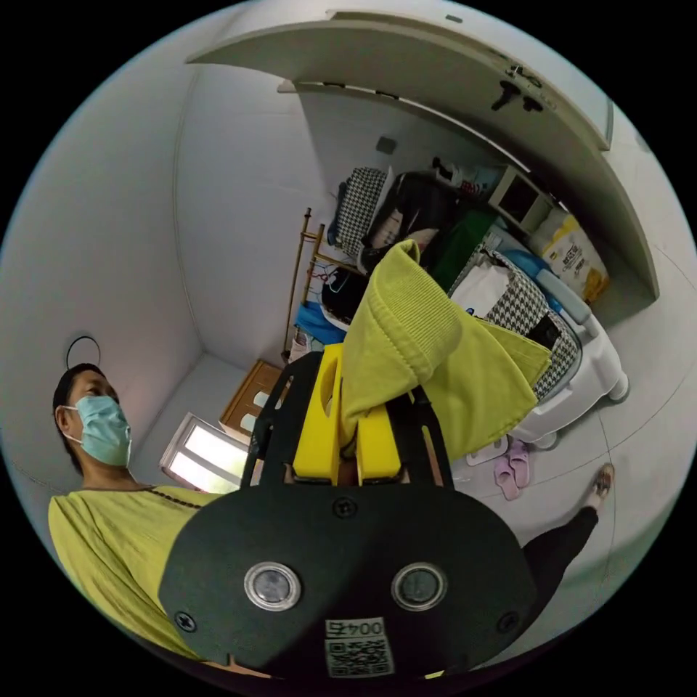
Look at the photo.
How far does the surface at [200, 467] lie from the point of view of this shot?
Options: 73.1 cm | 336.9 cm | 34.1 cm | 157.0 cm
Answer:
336.9 cm
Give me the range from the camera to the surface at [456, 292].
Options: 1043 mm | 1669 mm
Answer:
1043 mm
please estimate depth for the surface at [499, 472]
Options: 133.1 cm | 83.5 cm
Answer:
133.1 cm
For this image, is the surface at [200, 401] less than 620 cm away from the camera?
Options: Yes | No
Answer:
Yes
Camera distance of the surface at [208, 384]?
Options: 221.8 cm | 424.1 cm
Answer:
424.1 cm
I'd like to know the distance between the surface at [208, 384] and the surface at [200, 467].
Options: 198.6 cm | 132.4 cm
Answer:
198.6 cm
